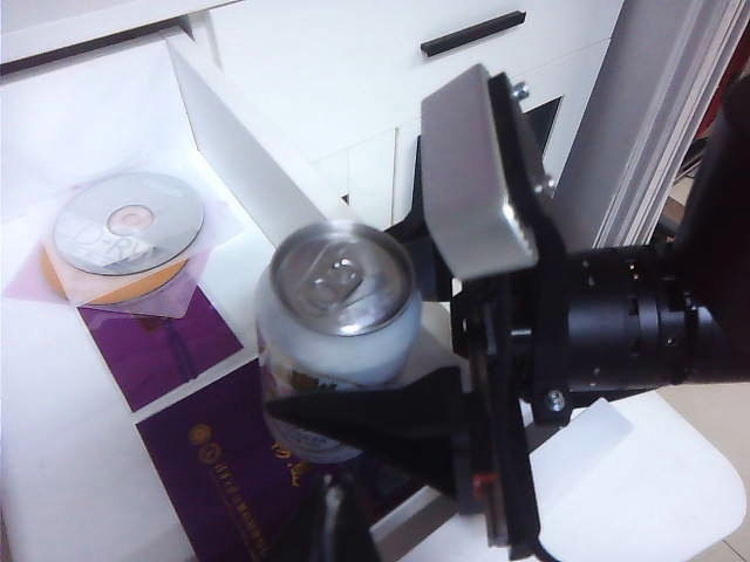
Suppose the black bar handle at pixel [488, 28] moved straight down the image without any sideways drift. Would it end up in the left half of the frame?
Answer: no
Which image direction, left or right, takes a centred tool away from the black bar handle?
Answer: left
